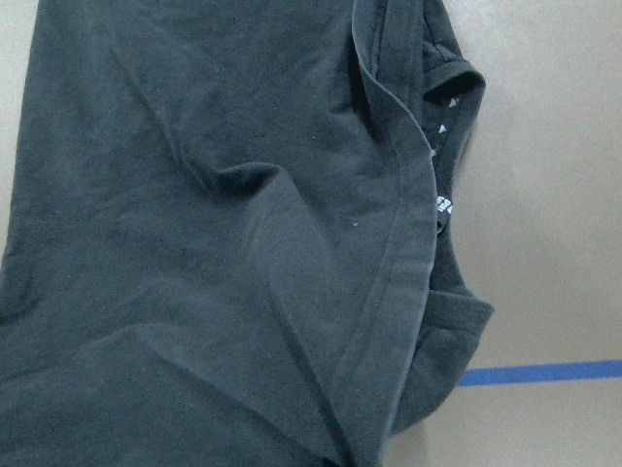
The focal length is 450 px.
Question: Please tell me whether point [370, 308] or point [204, 117] is farther from the camera.
Answer: Farther: point [204, 117]

Question: distance from camera to point [371, 109]? (in centimetres)
Answer: It's about 30.2 centimeters away.

Question: need distance point [328, 71] to point [370, 308]
(in centimetres)
Answer: Straight line: 16.3 centimeters.

Question: Quick one: depth of point [209, 350]? (in centimetres)
Answer: 28.7 centimeters from the camera.

Question: For this image, determine the depth of point [183, 441]. (in centimetres)
Answer: 27.7 centimeters.

